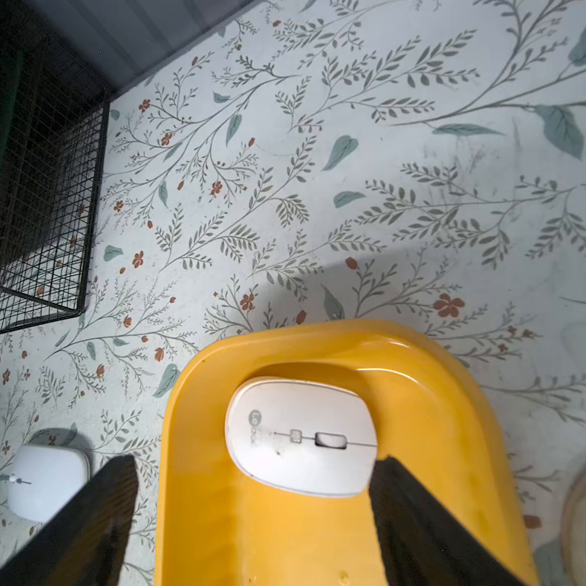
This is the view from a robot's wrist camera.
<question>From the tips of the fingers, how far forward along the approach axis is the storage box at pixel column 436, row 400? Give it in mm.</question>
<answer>Around 75 mm forward.</answer>
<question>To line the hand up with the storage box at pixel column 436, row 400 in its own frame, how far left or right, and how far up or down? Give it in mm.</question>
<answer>It's 99 mm to the right and 46 mm down.</answer>
